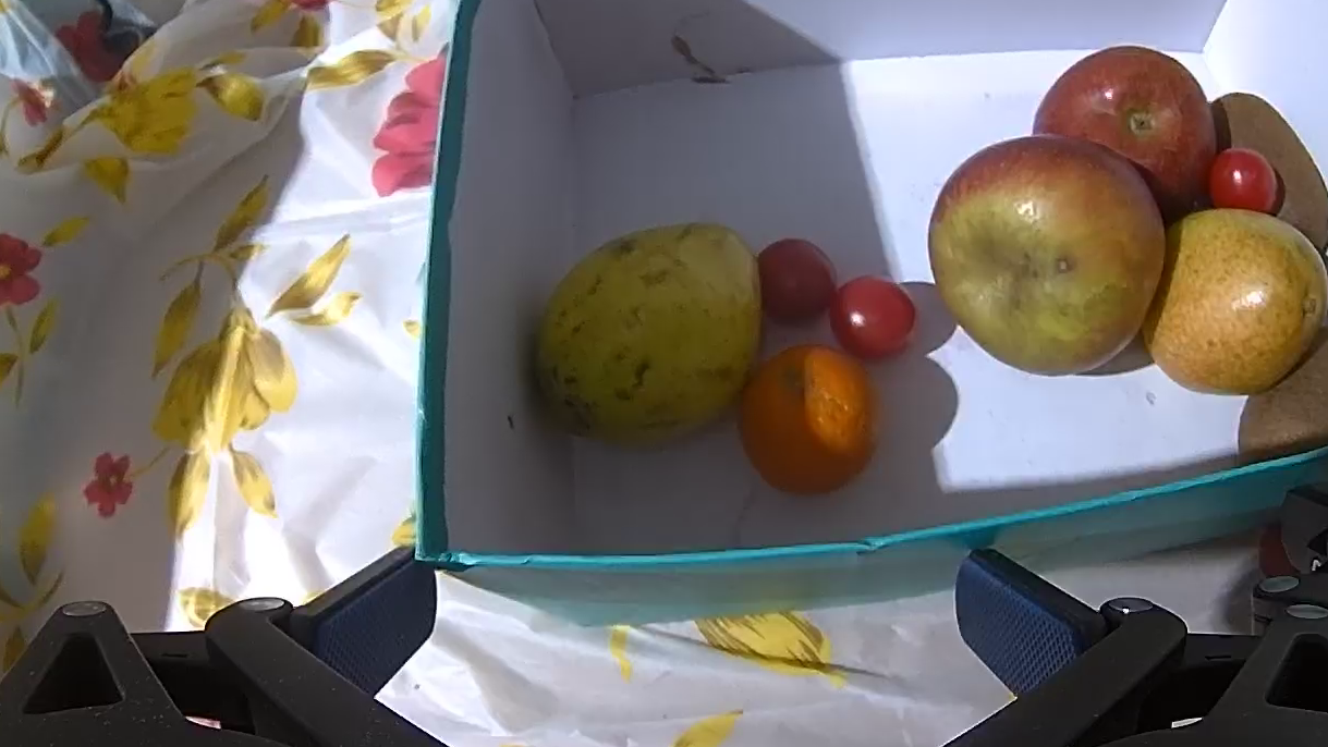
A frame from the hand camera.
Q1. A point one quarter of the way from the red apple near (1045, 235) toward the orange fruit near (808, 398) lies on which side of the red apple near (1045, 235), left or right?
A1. left

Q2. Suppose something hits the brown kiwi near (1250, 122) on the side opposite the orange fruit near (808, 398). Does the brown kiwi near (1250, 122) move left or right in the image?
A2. left

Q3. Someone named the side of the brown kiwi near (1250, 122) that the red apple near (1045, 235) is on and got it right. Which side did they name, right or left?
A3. left

